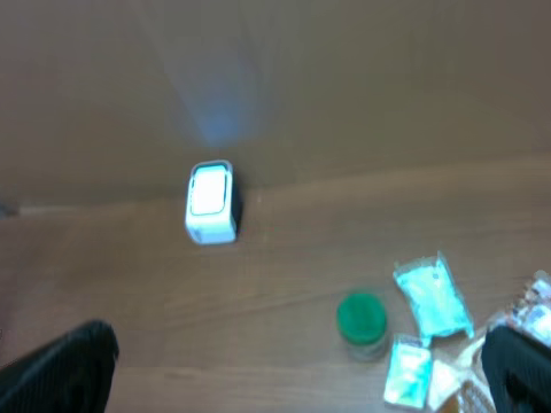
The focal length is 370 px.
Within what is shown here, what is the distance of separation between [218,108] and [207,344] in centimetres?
40.1

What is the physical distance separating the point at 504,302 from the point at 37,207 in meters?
1.084

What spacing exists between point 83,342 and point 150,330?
0.627 meters

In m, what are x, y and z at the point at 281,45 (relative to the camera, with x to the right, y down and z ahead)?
(0.010, -0.243, 0.558)

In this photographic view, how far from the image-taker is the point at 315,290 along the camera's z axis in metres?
0.615

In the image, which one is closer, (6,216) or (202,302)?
(202,302)

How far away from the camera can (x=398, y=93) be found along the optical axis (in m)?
0.596

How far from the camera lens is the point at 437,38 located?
20.31 inches

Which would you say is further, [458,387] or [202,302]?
[202,302]

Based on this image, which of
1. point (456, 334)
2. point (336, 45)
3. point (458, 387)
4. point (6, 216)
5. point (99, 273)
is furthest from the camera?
point (6, 216)

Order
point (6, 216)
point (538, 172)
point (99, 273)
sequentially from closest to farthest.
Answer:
point (538, 172)
point (99, 273)
point (6, 216)

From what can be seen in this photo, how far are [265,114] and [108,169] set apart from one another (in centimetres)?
40.1

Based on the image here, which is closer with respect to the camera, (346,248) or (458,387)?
(458,387)

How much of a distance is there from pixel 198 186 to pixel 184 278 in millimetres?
176

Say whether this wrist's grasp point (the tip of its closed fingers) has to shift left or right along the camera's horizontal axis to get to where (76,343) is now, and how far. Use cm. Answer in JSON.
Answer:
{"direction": "left", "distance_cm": 5.1}

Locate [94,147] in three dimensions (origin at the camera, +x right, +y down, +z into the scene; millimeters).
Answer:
(-370, -122, 798)

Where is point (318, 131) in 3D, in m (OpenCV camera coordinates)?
(0.080, -0.138, 0.677)

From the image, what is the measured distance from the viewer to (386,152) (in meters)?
0.696

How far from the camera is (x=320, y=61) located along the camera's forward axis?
0.570 metres

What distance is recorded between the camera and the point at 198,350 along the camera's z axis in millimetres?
611

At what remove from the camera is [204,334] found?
2.052ft

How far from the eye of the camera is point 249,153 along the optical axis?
745 mm

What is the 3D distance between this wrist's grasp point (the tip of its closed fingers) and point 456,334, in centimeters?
50.0

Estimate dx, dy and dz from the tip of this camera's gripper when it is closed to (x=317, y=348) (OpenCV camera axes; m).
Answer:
(0.055, 0.178, 0.460)

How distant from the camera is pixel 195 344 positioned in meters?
0.618

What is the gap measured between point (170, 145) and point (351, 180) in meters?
0.369

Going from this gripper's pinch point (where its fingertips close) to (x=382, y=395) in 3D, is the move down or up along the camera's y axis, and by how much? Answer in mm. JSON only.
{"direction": "down", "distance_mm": 219}
